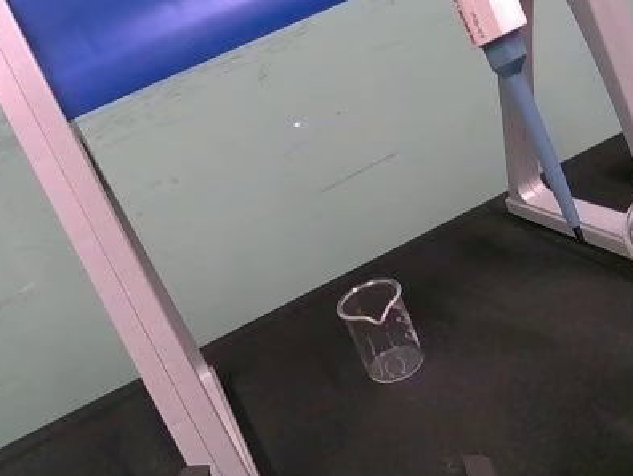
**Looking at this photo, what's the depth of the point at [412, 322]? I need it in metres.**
Approx. 0.369 metres

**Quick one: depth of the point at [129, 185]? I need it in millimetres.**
Approx. 680 millimetres

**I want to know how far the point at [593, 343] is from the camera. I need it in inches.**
Approx. 12.8 inches

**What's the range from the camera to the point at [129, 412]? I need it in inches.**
Approx. 17.0 inches

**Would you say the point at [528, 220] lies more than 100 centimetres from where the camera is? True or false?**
False

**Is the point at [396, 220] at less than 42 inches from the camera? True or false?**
True

